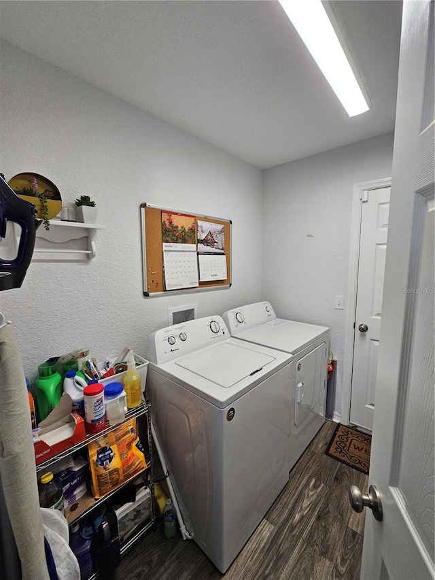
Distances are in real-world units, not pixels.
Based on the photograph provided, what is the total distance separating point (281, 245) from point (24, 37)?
2.16 metres

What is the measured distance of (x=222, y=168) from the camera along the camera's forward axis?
6.81 feet

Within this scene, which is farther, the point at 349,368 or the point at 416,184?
the point at 349,368

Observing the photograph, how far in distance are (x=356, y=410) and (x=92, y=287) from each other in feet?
7.71

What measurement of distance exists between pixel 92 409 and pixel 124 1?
5.32 ft

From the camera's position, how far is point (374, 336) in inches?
78.5

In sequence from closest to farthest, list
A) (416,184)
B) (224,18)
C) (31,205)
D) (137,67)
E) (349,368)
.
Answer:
(416,184) < (31,205) < (224,18) < (137,67) < (349,368)

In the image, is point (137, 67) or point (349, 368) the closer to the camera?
point (137, 67)

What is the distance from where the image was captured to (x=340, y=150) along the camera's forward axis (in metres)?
2.05

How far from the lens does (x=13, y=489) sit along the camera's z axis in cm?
58

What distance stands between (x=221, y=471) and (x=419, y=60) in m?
1.46

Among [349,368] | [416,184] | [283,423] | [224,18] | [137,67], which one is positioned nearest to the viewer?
[416,184]

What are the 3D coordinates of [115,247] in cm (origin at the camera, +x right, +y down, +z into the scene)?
(-62, -26, 146)

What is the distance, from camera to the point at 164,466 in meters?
1.40

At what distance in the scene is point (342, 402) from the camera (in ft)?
7.09

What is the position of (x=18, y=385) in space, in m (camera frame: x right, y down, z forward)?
(-0.49, 0.23, 0.58)

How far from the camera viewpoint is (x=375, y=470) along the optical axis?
2.01 ft

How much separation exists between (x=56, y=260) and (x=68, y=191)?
375mm

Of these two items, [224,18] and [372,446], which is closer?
[372,446]

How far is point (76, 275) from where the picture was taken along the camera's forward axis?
4.28ft

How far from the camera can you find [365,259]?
2.00m

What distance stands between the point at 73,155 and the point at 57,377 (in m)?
1.13

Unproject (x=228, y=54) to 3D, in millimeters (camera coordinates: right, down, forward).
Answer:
(53, -1104, 1122)
